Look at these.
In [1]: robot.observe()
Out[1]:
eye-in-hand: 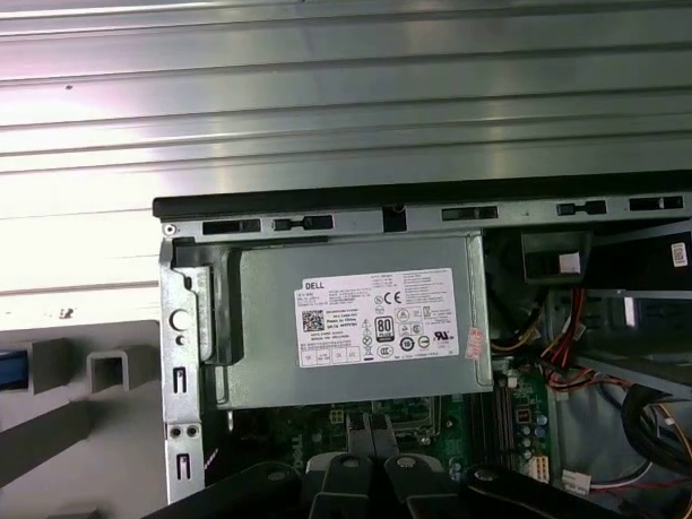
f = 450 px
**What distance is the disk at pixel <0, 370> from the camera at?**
29.9 centimetres

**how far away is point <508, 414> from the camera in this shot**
35.1 centimetres

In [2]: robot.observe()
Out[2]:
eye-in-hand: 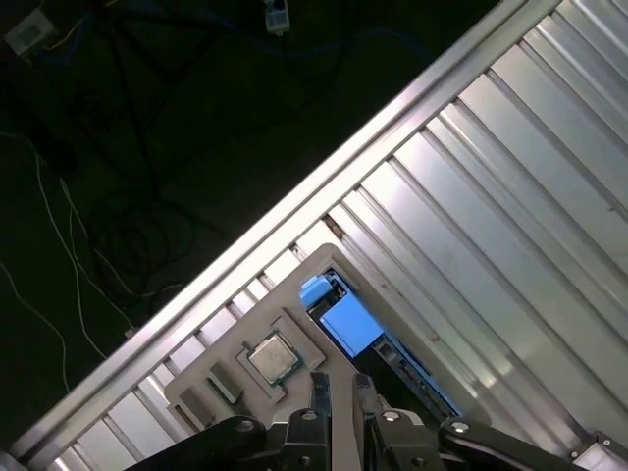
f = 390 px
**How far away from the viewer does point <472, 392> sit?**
34.5 centimetres

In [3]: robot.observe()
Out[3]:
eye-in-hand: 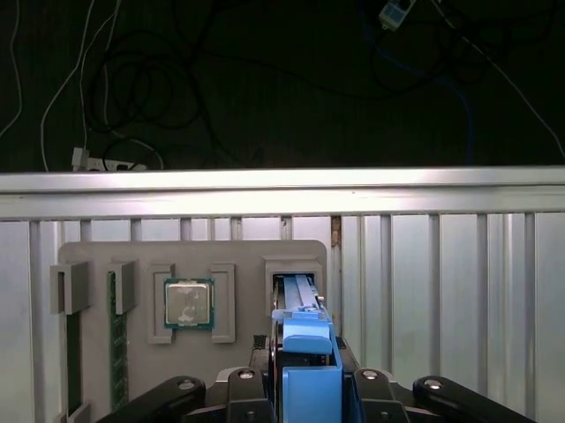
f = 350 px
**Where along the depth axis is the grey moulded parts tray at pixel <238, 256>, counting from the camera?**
26.8 centimetres

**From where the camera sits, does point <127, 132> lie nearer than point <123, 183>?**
no

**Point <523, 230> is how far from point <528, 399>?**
14.1 centimetres

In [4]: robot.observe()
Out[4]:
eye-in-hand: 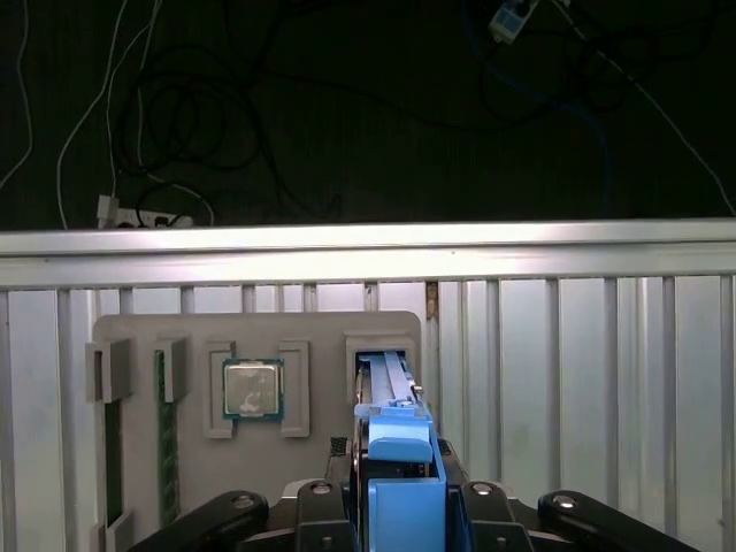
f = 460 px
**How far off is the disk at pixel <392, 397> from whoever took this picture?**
16.8 centimetres

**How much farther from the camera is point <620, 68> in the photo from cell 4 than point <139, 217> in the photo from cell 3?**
87.0 centimetres

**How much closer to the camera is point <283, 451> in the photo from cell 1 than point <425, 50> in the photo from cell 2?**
84.1 centimetres

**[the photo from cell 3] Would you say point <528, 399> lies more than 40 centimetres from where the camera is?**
no

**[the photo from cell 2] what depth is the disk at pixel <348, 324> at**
19.4 centimetres

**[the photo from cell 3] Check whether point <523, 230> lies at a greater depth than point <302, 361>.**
yes

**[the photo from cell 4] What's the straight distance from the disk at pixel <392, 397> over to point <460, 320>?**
14.4 centimetres

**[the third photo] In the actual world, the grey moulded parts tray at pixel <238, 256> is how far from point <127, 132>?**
100.8 centimetres

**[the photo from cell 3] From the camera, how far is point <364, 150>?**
112.9 centimetres

